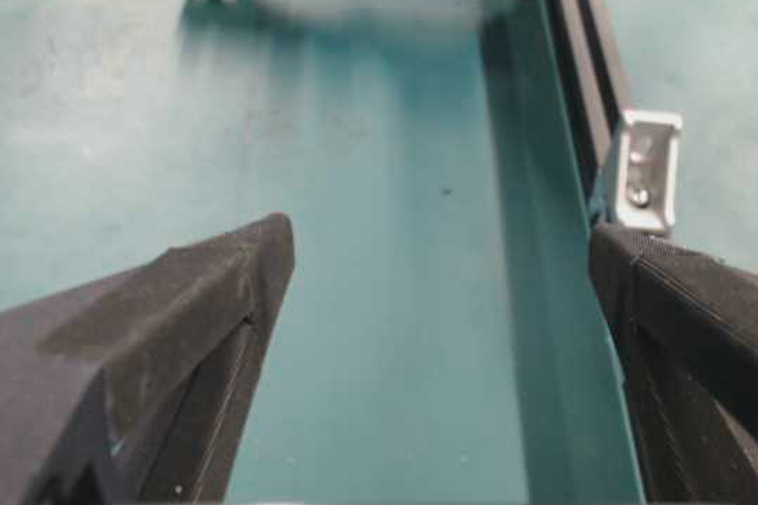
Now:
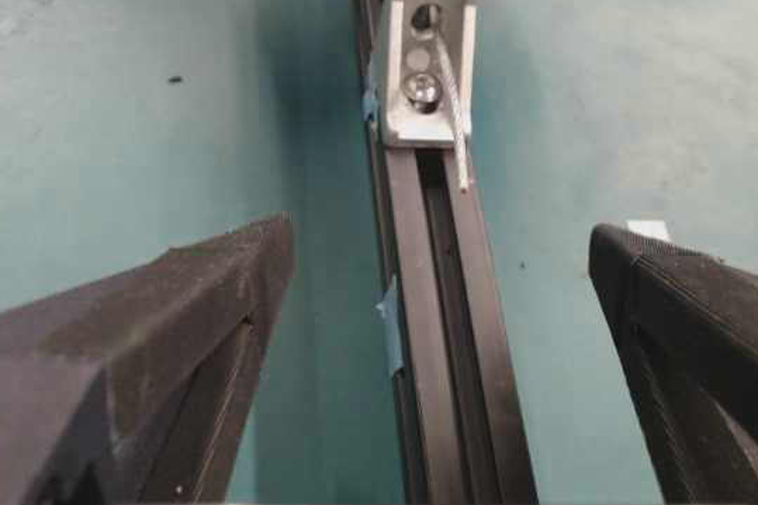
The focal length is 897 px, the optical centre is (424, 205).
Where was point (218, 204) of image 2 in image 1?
[484, 275]
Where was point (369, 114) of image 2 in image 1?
[595, 213]
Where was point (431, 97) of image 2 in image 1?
[644, 199]
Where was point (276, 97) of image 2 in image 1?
[516, 206]
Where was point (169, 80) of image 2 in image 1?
[441, 192]
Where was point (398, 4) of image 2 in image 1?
[626, 137]
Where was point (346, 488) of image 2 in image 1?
[589, 465]
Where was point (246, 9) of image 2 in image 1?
[490, 146]
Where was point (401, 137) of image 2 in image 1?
[626, 224]
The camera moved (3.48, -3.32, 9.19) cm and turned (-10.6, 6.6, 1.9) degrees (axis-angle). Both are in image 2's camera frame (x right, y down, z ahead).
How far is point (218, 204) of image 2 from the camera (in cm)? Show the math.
Same point in image 1: (484, 275)
Lens distortion: small
With the camera's turn undone = (484, 275) rotated by (10.6, -6.6, -1.9) degrees = (380, 108)
Disparity in x = 380 - 218 = 162 px
Pixels from centre = 380 - 424 = -44 px
Depth = (focal length * move right - pixels from centre * move ahead) / disparity = (897 * 3.48 - (-44) * 9.19) / 162 = (3121.56 - (-404.36)) / 162 = 3525.92 / 162 = 21.8 cm
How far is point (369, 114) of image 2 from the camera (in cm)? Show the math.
Same point in image 1: (595, 213)
Lens distortion: small
With the camera's turn undone = (595, 213) rotated by (10.6, -6.6, -1.9) degrees = (489, 42)
Disparity in x = 489 - 369 = 120 px
Pixels from centre = 489 - 424 = 65 px
Depth = (focal length * move right - pixels from centre * move ahead) / disparity = (897 * 3.48 - 65 * 9.19) / 120 = (3121.56 - 597.35) / 120 = 2524.21 / 120 = 21.0 cm
